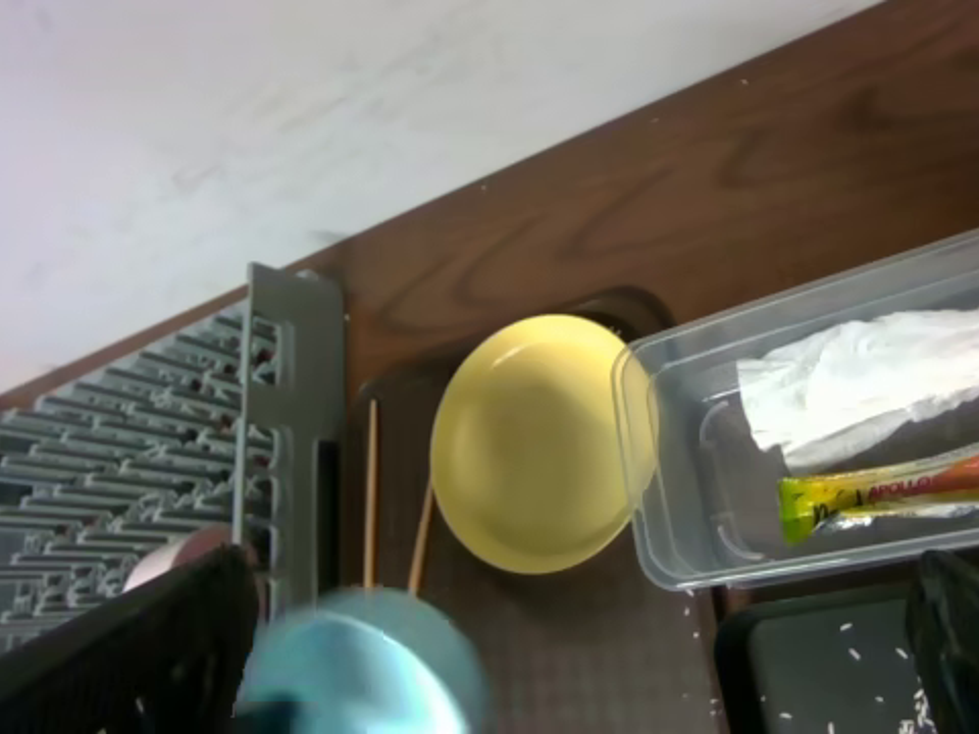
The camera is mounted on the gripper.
finger-to-white napkin located at column 880, row 374 gap: 32.5 cm
TCP to the glossy yellow plate located at column 531, row 498 along tool axis: 32.8 cm
fingertip-to-glossy yellow plate located at column 531, row 498 lateral offset: 3.3 cm left
